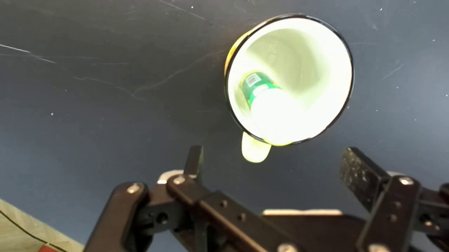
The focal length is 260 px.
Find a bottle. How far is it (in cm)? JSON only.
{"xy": [275, 109], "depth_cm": 16.7}
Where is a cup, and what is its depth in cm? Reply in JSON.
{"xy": [293, 48], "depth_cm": 25.6}
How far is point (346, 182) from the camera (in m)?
0.156
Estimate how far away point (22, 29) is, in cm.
24.0
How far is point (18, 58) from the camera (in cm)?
24.8
